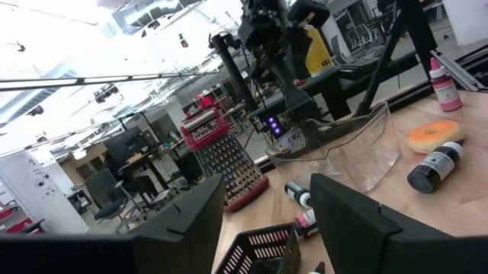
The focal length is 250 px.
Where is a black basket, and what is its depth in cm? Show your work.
Position in the image: (263, 252)
Endpoints: (229, 248), (299, 248)
Apparent size = 299 - 229 = 70 px
Physical size ~ 11.2 cm
Distance = focal length * physical size / apparent size = 250 * 11.2 / 70 = 40.0 cm
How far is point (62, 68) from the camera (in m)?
3.88
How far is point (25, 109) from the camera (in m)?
4.16
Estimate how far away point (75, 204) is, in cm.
436.9
